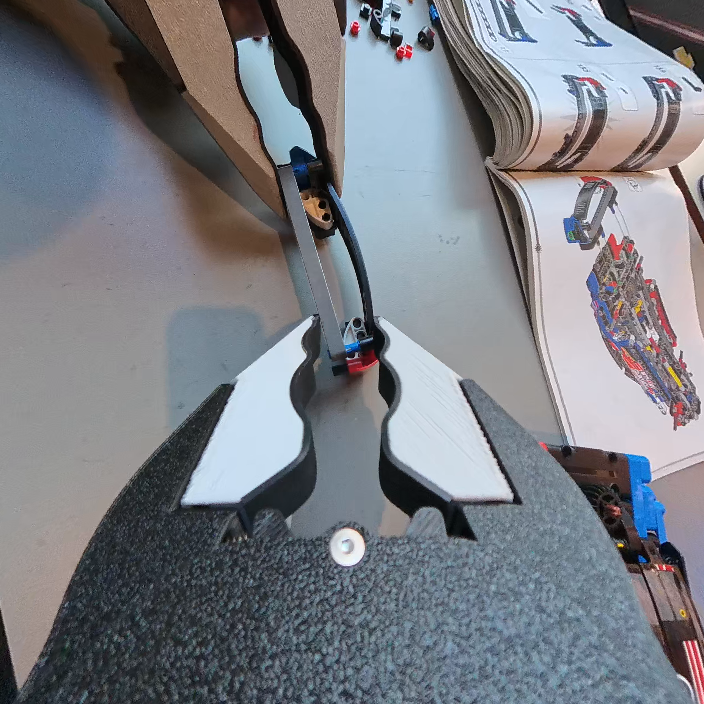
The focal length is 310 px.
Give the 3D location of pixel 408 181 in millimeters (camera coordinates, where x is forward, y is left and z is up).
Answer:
(223, -41, 125)

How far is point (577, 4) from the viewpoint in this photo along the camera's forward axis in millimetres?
313

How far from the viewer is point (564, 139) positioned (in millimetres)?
217

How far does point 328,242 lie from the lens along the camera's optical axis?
195 mm

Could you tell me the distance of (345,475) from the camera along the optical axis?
6.74 inches

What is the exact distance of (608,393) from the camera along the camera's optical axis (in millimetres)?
238

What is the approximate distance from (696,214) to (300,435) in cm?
48.3

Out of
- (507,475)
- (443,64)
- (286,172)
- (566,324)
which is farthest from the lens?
(443,64)

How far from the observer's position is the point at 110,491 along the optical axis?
13.9cm

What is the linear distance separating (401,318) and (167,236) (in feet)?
0.474

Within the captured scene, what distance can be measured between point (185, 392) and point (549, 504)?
15.7 cm

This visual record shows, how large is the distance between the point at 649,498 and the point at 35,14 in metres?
0.433

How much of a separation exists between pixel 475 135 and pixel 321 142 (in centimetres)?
17.2

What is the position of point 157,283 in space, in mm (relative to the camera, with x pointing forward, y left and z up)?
(161, 104, 36)

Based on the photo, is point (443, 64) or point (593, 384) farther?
point (443, 64)

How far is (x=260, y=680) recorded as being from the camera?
1.51 inches

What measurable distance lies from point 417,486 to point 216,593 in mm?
41

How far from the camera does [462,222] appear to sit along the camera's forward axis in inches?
9.07

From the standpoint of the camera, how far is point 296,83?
15.9 cm

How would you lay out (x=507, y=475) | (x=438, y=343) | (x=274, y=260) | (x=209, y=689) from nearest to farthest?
(x=209, y=689)
(x=507, y=475)
(x=274, y=260)
(x=438, y=343)

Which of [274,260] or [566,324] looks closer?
[274,260]

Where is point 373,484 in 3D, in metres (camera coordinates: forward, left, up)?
(0.175, -0.012, -0.076)

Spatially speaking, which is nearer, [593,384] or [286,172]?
[286,172]
